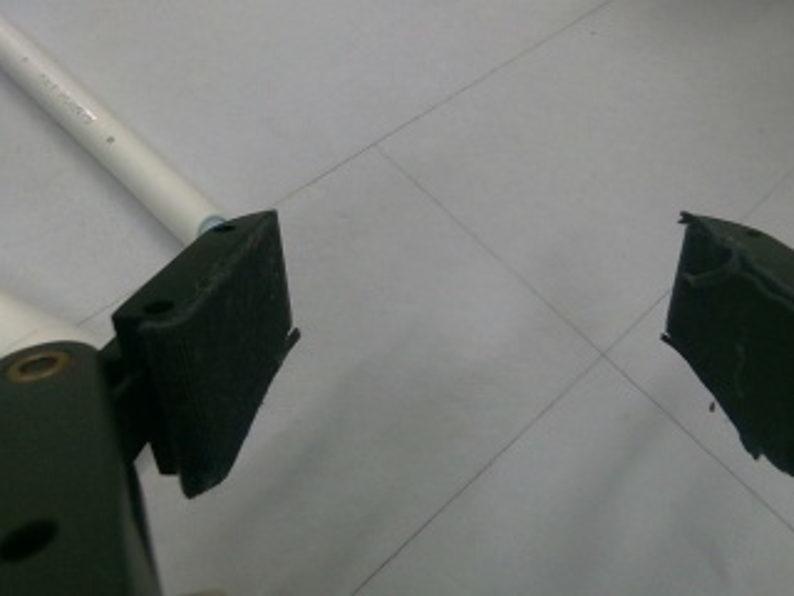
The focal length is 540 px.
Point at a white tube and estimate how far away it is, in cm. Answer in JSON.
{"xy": [187, 212], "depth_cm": 13.8}
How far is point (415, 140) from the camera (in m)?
0.167
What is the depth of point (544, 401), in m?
0.129
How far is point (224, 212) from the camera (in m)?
0.152
